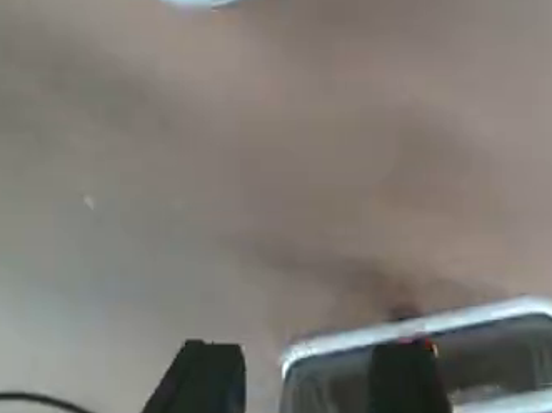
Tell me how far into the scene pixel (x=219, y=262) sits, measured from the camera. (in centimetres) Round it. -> 28
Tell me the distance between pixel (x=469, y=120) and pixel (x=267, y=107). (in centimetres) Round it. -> 7
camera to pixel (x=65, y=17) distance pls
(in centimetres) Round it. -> 22
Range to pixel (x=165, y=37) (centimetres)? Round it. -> 22
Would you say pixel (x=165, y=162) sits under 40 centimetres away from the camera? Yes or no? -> yes
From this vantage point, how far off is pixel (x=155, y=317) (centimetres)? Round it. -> 30
